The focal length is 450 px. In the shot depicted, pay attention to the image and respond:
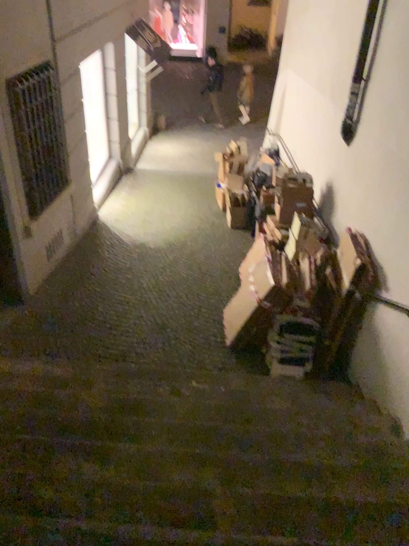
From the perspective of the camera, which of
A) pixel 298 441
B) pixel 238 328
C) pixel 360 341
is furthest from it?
pixel 238 328

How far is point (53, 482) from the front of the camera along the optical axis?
91.2 inches

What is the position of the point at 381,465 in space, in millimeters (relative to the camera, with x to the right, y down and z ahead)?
(1052, 1171, 2688)

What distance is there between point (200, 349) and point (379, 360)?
5.64 ft

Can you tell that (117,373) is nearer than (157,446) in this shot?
No

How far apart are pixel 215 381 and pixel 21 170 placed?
106 inches

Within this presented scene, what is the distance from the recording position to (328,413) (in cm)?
343

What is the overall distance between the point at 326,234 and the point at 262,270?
0.83 meters

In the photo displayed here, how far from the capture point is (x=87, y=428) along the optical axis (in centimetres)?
290

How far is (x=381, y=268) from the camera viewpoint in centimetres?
372

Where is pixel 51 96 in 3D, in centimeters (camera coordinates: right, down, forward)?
(-154, -172, 457)

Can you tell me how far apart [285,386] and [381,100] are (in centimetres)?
255

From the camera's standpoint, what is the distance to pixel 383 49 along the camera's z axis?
3.72m

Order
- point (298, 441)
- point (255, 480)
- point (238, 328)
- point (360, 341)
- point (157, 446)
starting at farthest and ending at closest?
point (238, 328), point (360, 341), point (298, 441), point (157, 446), point (255, 480)

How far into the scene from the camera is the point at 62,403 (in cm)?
320

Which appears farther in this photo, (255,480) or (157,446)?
(157,446)

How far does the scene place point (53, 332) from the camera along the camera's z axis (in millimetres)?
4641

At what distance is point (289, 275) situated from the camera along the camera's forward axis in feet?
14.3

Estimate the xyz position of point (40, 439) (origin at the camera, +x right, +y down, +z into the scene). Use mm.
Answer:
(-983, 1037, 2734)

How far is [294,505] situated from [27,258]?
3589 millimetres

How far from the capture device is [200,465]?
101 inches

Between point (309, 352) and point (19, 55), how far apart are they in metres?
3.72

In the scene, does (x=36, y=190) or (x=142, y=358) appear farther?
(x=36, y=190)
